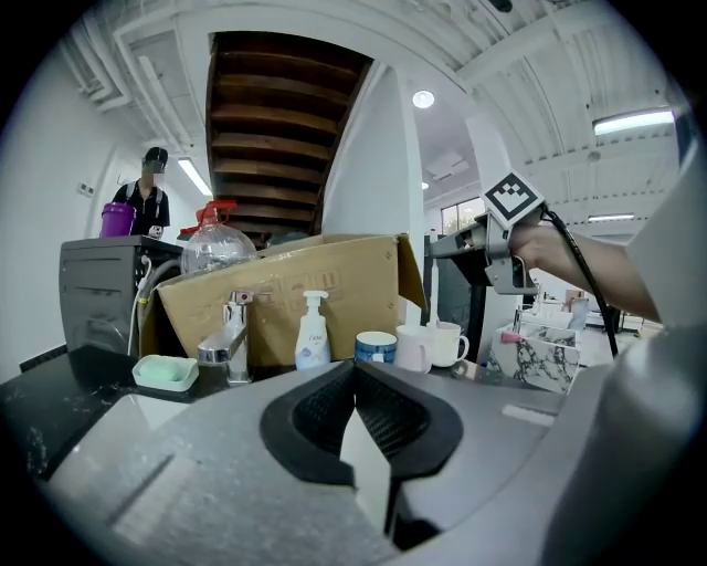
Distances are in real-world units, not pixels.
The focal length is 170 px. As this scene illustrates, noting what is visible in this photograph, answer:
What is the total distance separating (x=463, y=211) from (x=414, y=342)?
4312mm

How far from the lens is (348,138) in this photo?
1521 mm

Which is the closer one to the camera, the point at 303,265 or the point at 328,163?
the point at 303,265

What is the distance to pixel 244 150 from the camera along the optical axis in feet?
3.889

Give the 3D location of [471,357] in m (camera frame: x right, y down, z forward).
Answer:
(1.023, 0.666, 1.192)

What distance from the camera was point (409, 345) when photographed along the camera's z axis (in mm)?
303

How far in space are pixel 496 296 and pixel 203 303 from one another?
5.166ft

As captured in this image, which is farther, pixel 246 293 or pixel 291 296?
pixel 291 296

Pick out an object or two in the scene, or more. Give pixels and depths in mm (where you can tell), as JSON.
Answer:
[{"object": "white mug", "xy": [446, 345], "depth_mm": 332}, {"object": "blue-and-white cup", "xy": [376, 345], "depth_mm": 255}, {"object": "person", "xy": [147, 197]}, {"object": "toothbrush", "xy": [433, 291]}]

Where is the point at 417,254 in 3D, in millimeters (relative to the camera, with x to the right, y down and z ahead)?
(299, -121, 744)

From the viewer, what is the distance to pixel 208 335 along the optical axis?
0.894ft

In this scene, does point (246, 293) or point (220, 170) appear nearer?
point (246, 293)

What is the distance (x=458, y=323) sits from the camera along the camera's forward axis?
95.8cm

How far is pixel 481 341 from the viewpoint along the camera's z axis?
1.108 meters

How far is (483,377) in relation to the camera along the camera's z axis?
10.70 inches

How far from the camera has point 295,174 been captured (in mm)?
1552

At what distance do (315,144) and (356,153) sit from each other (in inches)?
18.27

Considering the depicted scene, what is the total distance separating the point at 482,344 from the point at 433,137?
302.1 centimetres
